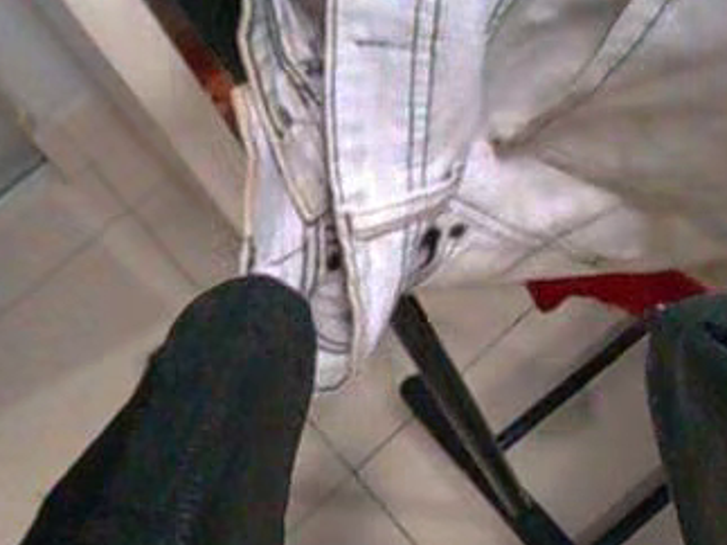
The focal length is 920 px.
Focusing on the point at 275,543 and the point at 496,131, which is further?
the point at 496,131

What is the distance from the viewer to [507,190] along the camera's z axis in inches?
14.54

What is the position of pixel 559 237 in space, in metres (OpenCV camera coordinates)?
(0.085, -0.015, 0.395)

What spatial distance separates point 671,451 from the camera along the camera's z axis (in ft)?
0.308

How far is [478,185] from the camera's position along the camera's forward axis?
36.1 cm

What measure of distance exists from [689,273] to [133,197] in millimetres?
970

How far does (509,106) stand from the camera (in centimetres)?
32.6

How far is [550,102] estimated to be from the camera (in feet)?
1.055

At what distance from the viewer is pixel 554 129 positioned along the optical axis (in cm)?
34.4

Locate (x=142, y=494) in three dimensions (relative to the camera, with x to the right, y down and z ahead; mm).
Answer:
(-15, 16, 65)

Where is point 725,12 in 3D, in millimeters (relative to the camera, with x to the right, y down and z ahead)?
(113, -81, 277)

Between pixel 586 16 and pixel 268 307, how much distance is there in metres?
0.227

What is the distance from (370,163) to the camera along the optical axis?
303 mm

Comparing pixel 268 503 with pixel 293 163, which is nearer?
pixel 268 503

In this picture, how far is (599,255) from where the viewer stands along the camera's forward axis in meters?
0.409

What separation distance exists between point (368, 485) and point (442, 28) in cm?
76.1

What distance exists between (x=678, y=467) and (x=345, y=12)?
0.207 metres

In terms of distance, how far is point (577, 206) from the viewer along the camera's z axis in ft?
1.262

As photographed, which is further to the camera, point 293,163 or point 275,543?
point 293,163

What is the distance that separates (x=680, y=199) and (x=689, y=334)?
0.306 m
